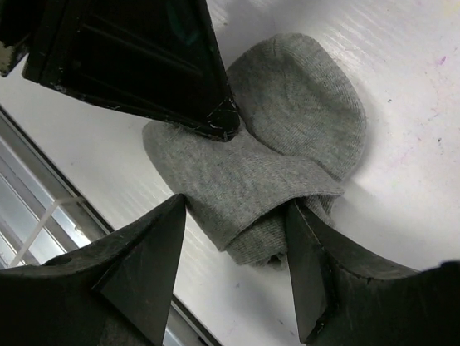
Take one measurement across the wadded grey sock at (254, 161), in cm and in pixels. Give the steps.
Real span ≈ 9.1 cm
Edges: (189, 209), (353, 90)
Apparent span = √((353 - 189)² + (209 - 90)²) = 203 px
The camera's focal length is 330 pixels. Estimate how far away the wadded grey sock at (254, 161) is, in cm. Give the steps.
Distance = focal length × real span / apparent span = 330 × 9.1 / 203 = 14.8 cm
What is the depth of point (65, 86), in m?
0.107
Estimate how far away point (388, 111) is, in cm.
15.9
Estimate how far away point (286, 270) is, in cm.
16.9
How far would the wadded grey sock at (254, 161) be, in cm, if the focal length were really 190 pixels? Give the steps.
Distance = focal length × real span / apparent span = 190 × 9.1 / 203 = 8.5 cm
